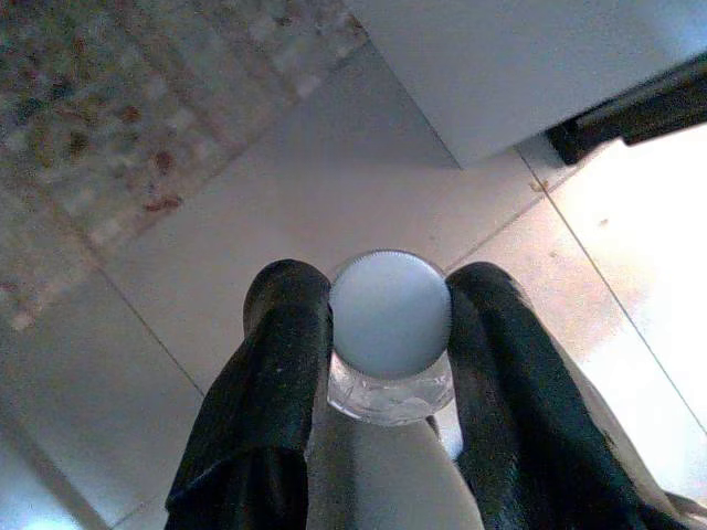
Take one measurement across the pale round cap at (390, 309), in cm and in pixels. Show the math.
True size ≈ 2.8 cm
Edge pixels: (390, 251), (390, 378)
Size in the image = 378 − 251 = 127 px
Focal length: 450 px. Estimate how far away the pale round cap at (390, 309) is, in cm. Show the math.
Distance from the camera = focal length × true size ÷ size in the image = 450 × 2.8 ÷ 127 = 9.9 cm
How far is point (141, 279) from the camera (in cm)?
62.1
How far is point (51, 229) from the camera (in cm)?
60.1
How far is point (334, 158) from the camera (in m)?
0.63
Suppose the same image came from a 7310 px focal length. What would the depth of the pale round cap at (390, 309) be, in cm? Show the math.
Distance from the camera = focal length × true size ÷ size in the image = 7310 × 2.8 ÷ 127 = 161.2 cm
